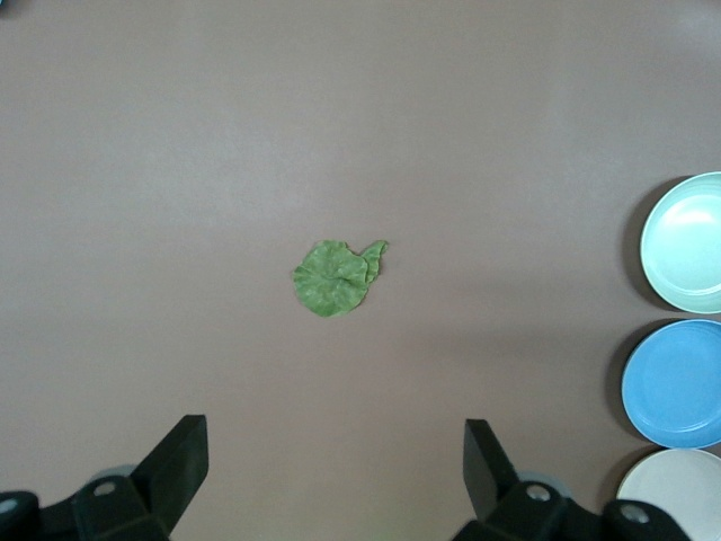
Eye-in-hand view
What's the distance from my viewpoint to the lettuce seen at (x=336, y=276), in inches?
Approximately 25.1 inches

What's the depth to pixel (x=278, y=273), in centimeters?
Approximately 64.3 centimeters

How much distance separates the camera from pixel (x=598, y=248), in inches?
Approximately 24.8 inches

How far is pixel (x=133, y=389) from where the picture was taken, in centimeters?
Approximately 66.9 centimeters

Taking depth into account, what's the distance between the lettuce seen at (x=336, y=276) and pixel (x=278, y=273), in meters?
Approximately 0.085 meters

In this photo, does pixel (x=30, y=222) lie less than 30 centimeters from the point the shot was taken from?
No

